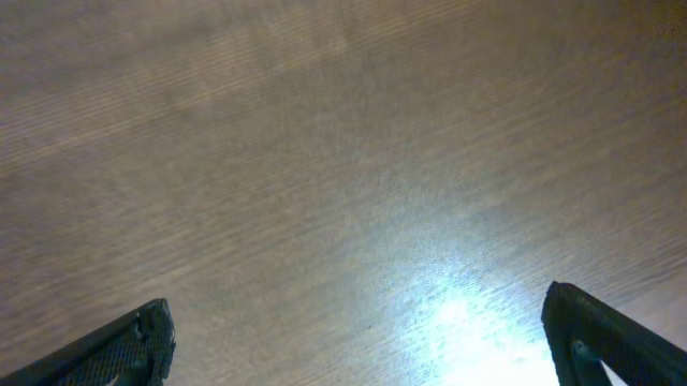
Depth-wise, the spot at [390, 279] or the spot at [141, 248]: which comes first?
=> the spot at [141, 248]
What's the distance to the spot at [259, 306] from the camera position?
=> roughly 23.1 centimeters
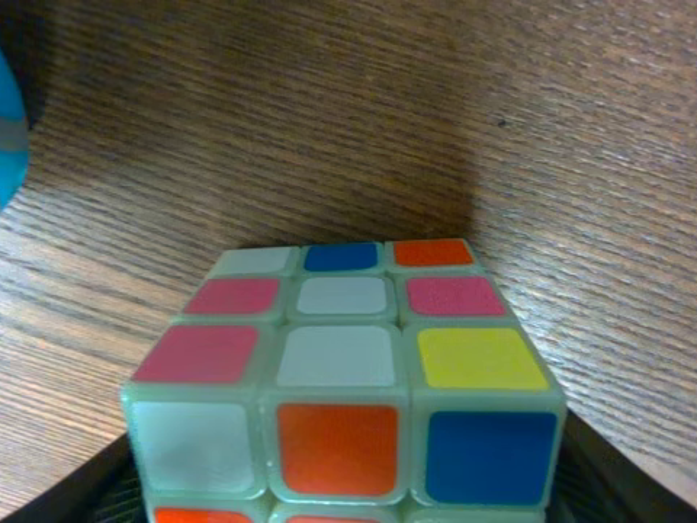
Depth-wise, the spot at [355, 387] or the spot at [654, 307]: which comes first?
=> the spot at [355, 387]
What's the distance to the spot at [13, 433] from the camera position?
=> roughly 13.6 centimeters
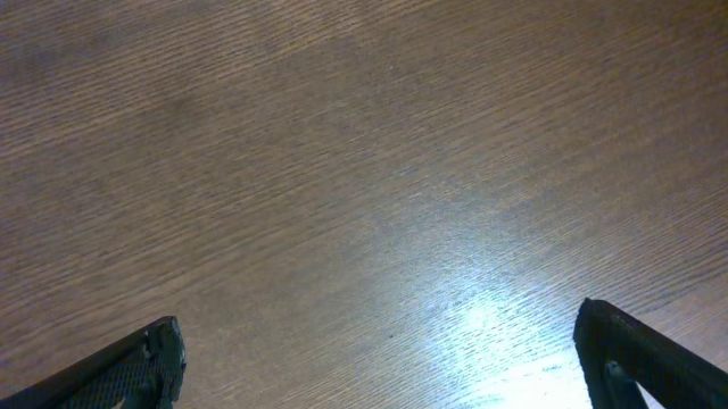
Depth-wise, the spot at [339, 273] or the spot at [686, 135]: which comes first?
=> the spot at [339, 273]
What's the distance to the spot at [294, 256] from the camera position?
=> roughly 22.3 centimeters
